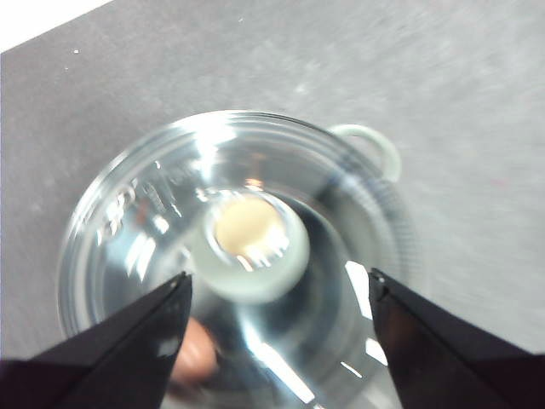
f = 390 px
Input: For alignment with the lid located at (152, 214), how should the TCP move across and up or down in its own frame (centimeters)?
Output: To center the lid located at (152, 214) on the tool axis, the gripper moves 10.1 centimeters to the left and 4.4 centimeters down.
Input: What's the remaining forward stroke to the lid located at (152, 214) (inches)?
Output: 6.8 inches along the approach axis.
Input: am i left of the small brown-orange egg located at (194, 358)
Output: nope
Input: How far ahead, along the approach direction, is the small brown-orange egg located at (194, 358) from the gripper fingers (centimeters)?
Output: About 12.6 centimeters along the axis.
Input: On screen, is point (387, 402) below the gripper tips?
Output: Yep.
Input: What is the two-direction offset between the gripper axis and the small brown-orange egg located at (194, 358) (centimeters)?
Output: The gripper should go 6.5 centimeters to the left and 14.6 centimeters down.
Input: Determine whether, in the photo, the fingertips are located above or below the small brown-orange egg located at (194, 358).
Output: The fingertips appear above the small brown-orange egg located at (194, 358) in the photo.
